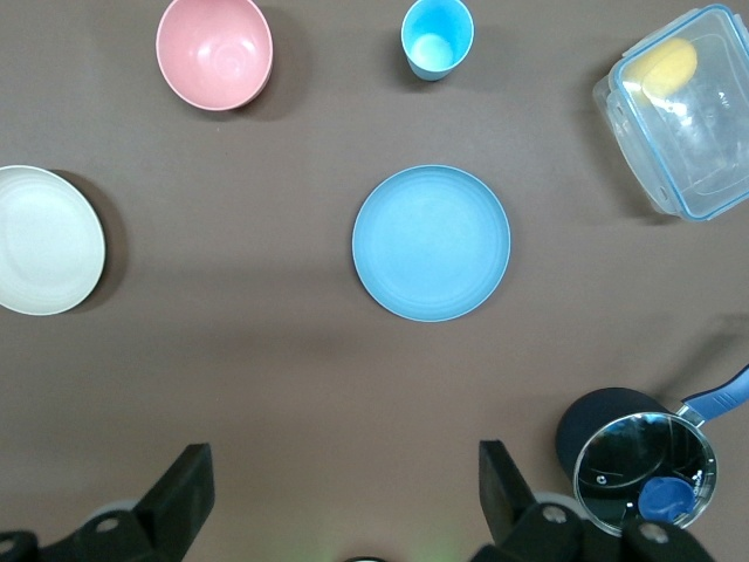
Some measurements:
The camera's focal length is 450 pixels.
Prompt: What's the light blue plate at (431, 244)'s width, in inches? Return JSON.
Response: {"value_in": 8.1}

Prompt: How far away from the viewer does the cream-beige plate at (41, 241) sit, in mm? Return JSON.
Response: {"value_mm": 603}

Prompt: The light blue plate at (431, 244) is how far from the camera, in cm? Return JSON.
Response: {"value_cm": 59.5}

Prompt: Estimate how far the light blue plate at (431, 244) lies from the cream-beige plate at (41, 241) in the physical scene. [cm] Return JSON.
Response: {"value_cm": 52.3}

